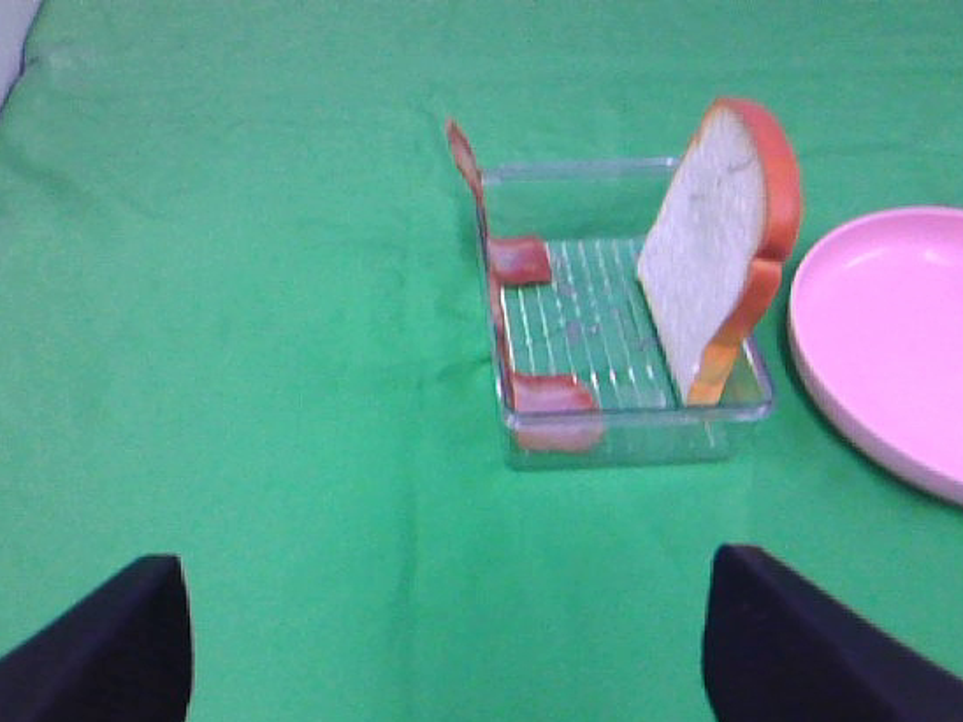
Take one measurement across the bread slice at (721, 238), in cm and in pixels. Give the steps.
Physical size ≈ 14.0 cm
Edges: (667, 363), (774, 120)
Size in the image = sqrt((774 - 667)^2 + (363 - 120)^2) = 266 px
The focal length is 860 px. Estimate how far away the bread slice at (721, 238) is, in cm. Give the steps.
Depth = focal length * physical size / size in the image = 860 * 14.0 / 266 = 45.3 cm
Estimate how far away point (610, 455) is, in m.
0.44
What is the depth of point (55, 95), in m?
0.65
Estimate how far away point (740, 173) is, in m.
0.41
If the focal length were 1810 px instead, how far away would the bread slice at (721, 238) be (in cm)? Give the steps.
Depth = focal length * physical size / size in the image = 1810 * 14.0 / 266 = 95.3 cm
